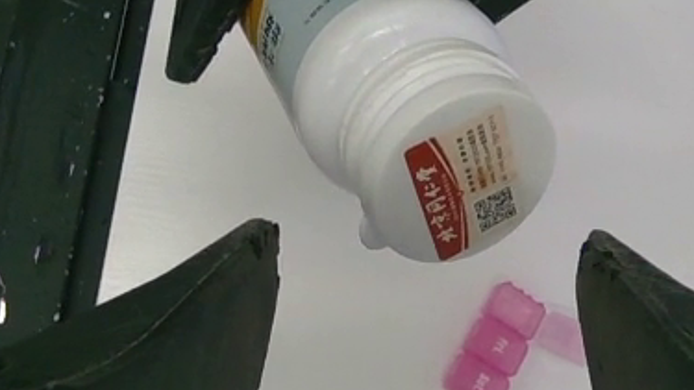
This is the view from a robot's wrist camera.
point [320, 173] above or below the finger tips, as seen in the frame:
above
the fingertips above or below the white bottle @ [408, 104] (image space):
below
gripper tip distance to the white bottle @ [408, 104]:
3 cm
